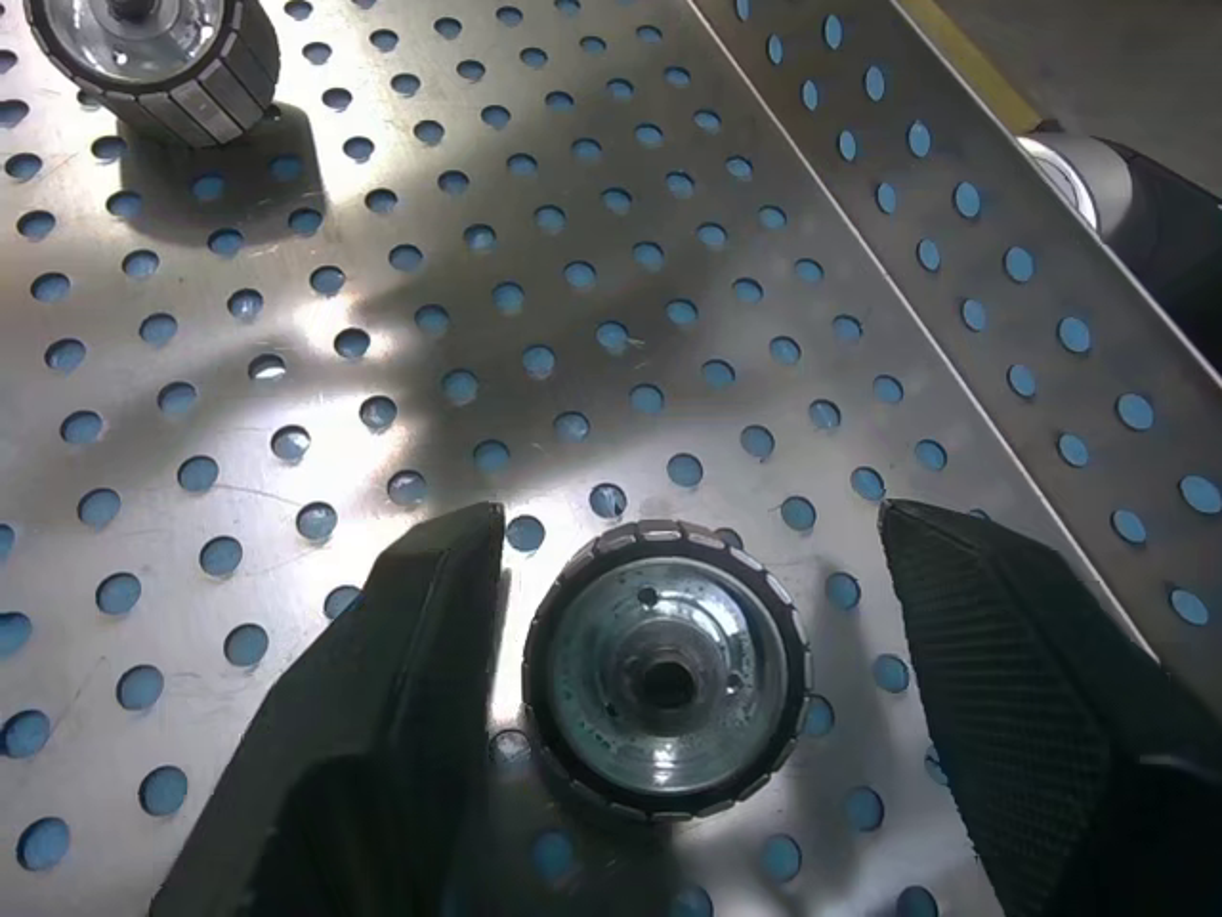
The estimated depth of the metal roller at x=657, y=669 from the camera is 9.3cm.
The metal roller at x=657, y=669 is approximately 3.6cm in width.
